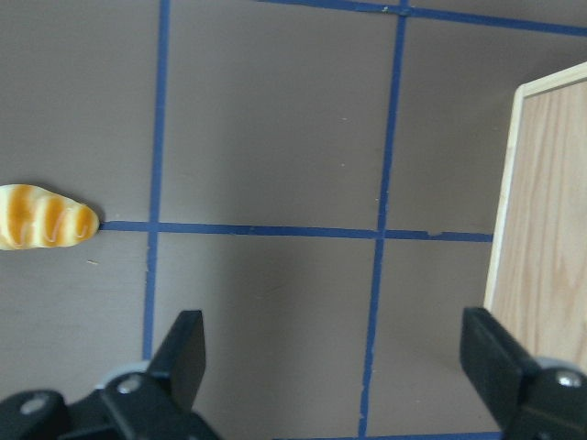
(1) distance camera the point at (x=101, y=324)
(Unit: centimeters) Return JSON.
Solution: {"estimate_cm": 43.7}
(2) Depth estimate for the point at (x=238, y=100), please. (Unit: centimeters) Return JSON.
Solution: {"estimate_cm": 43.3}
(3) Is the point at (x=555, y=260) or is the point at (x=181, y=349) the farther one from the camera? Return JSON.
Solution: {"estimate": "point at (x=555, y=260)"}
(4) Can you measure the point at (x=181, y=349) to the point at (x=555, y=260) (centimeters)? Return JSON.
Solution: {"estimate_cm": 37.1}
